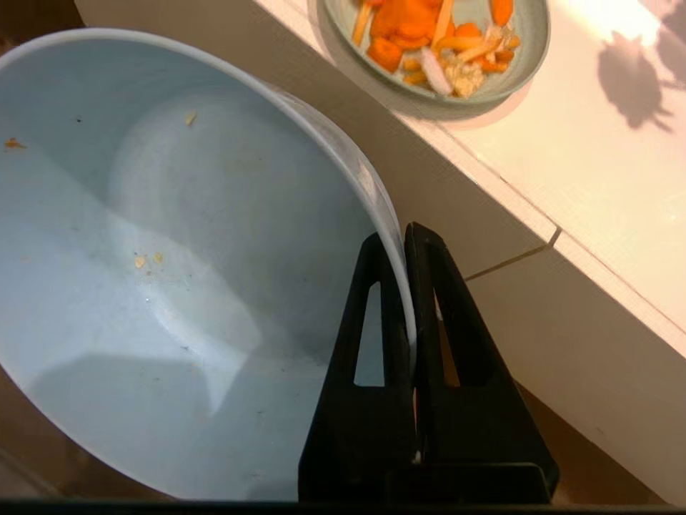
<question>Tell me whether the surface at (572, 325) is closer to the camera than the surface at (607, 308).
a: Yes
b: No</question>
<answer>b</answer>
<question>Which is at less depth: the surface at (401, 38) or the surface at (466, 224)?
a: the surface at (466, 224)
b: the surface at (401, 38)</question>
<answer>b</answer>
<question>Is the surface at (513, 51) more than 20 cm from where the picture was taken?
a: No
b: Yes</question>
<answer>b</answer>
